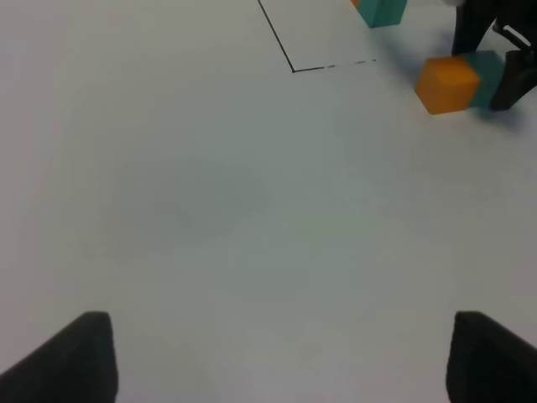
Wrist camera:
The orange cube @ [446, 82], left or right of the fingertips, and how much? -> right 15.9 cm
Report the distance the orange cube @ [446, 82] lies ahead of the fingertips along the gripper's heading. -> 37.7 cm
